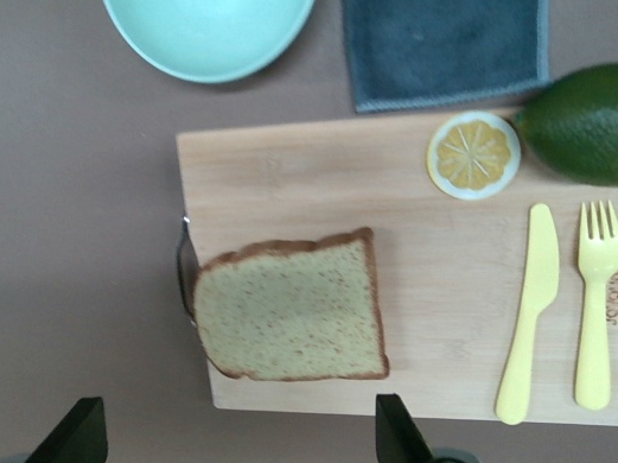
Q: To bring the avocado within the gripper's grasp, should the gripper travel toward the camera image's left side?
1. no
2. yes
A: 1
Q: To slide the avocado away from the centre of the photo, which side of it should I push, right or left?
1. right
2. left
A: 2
